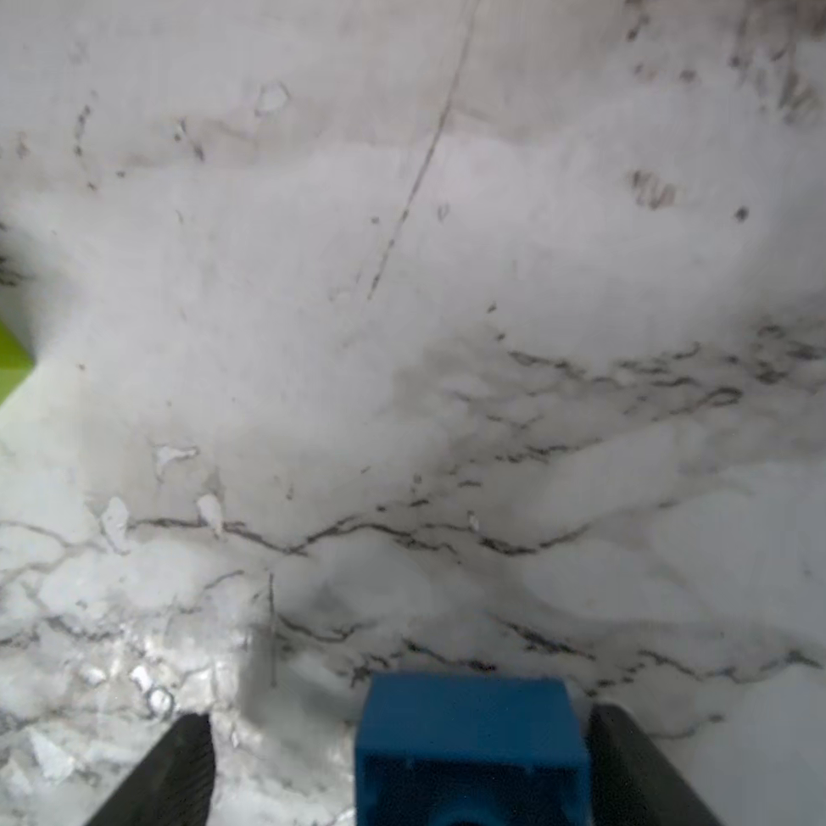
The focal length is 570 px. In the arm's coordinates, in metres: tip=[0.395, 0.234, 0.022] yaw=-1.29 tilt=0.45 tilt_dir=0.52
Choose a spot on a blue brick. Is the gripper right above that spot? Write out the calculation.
Blue brick: pixel (469, 806)
Where the gripper would land: (398, 751)
Gap right in the image: about 0.011 m
Gap up in the image: about -0.001 m
Image right, in the arm's axes = (cos(yaw), sin(yaw)) = (cos(-1.29), sin(-1.29)) = (0.277, -0.961)
Image up, in the arm's axes = (-sin(yaw), cos(yaw)) = (0.961, 0.277)
Move = gap right * image right + gap up * image up = 0.011 * (0.277, -0.961) + (-0.001) * (0.961, 0.277) = (0.002, -0.011) m
New position = tip + move = (0.395, 0.234) + (0.002, -0.011) = (0.397, 0.223) m
Distance to move = sqrt(0.002^2 + (-0.011)^2) = 0.011 m
Lined up (within 0.02 m)? 0.011 < 0.02, so yes
